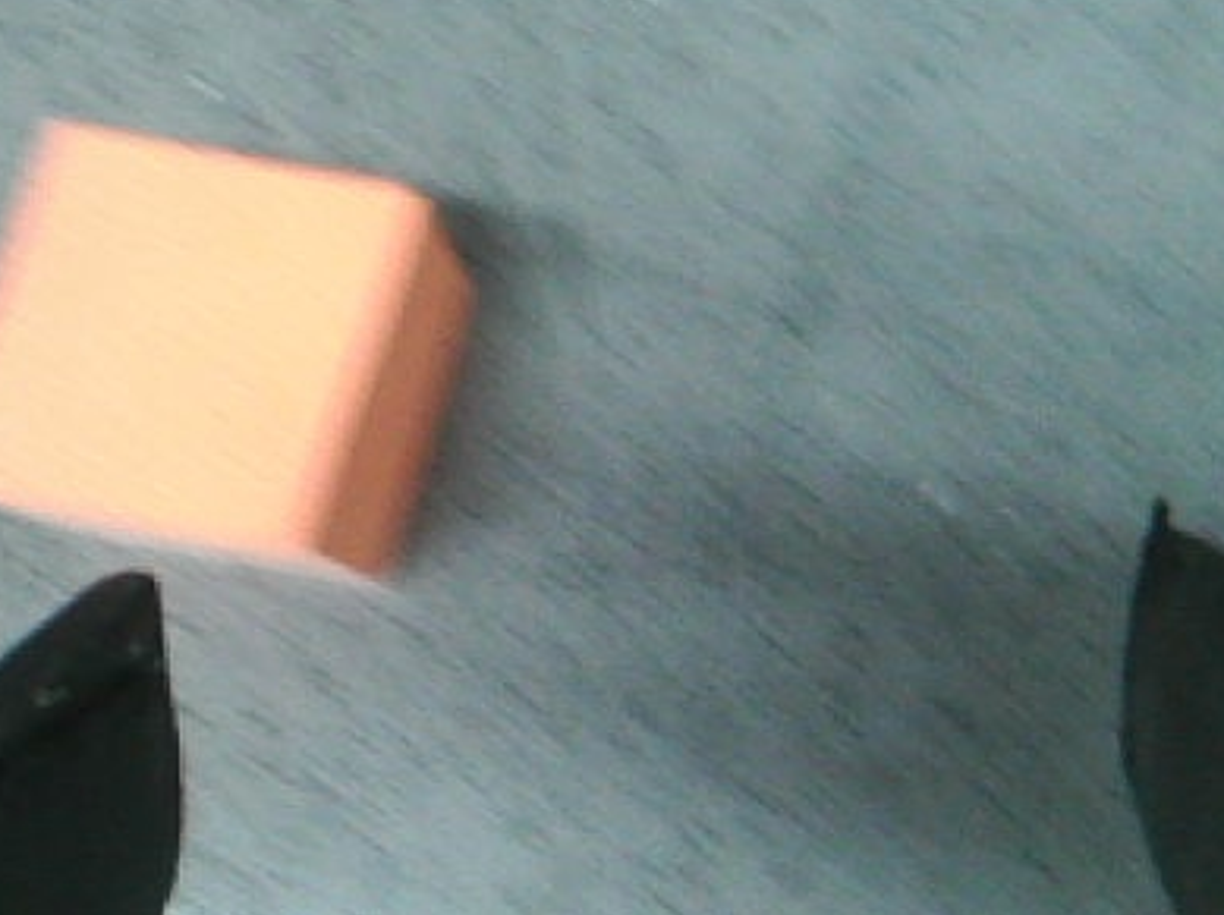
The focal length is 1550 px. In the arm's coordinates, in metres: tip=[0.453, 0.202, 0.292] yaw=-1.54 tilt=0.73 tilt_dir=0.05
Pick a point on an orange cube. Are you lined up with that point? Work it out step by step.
Orange cube: pixel (209, 356)
Spot straight below the gripper: (672, 768)
Gap right in the image: about -0.069 m
Gap up in the image: about 0.058 m
Image right, in the arm's axes = (cos(yaw), sin(yaw)) = (cos(-1.54), sin(-1.54)) = (0.031, -1.000)
Image up, in the arm's axes = (-sin(yaw), cos(yaw)) = (1.000, 0.031)
Move = gap right * image right + gap up * image up = -0.069 * (0.031, -1.000) + 0.058 * (1.000, 0.031) = (0.056, 0.071) m
Goal = tip + move = (0.453, 0.202) + (0.056, 0.071) = (0.509, 0.273) m
Distance to move = sqrt(0.056^2 + 0.071^2) = 0.090 m
Lined up (within 0.02 m)? 0.090 >= 0.02, so no
